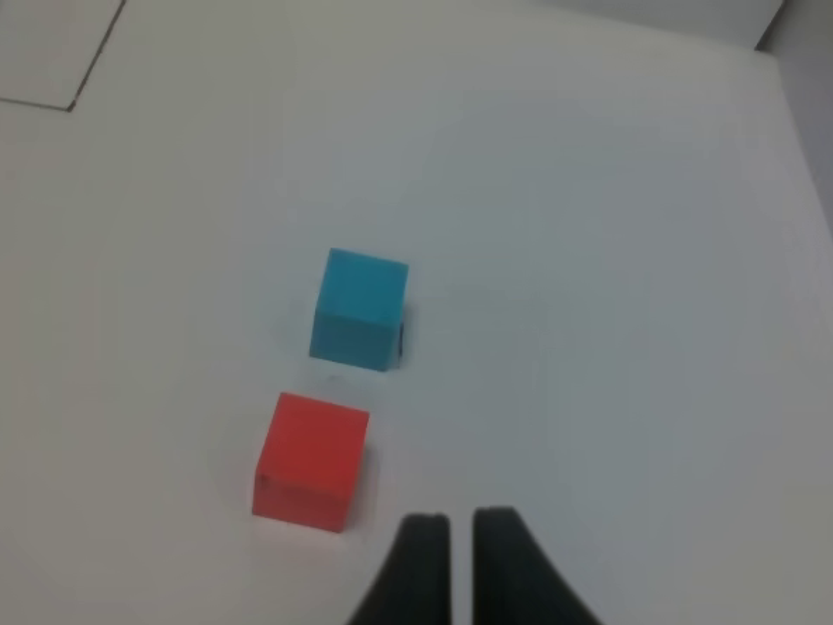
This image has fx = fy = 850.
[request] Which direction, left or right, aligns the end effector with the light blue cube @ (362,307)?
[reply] For the light blue cube @ (362,307), it's left.
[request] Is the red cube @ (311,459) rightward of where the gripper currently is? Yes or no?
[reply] No
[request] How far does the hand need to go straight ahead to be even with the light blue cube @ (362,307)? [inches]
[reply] 11.3 in forward.
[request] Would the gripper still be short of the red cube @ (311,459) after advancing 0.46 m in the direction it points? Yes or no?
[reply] No
